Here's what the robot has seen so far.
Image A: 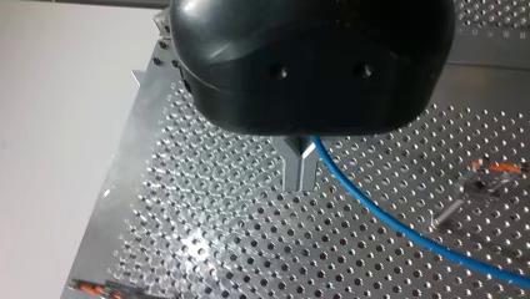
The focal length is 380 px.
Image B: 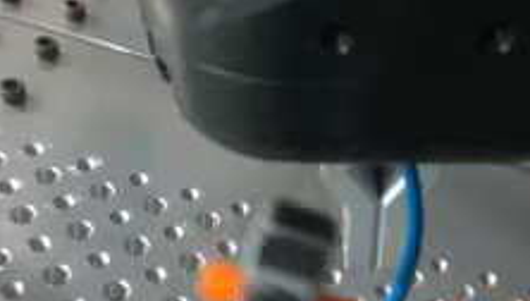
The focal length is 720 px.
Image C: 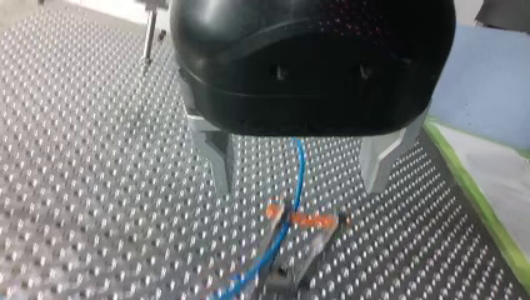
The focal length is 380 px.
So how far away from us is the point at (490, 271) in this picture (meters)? It's 0.477 m away.
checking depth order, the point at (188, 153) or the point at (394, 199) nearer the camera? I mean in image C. I'd say the point at (188, 153).
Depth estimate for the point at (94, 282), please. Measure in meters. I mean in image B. Maybe 0.244 m.
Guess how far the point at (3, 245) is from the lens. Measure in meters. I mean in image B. It's roughly 0.249 m from the lens.
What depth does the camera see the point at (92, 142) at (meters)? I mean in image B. That's 0.290 m.
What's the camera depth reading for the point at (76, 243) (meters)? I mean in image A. 0.474 m, roughly.
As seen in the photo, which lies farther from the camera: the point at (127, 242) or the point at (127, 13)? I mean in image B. The point at (127, 13) is more distant.
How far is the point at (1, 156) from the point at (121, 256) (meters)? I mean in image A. That's roughly 0.251 m.
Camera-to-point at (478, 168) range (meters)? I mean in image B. Somewhere near 0.319 m.
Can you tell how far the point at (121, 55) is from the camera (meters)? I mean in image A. Depth: 0.600 m.
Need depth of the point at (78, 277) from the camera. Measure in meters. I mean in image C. 0.296 m or so.
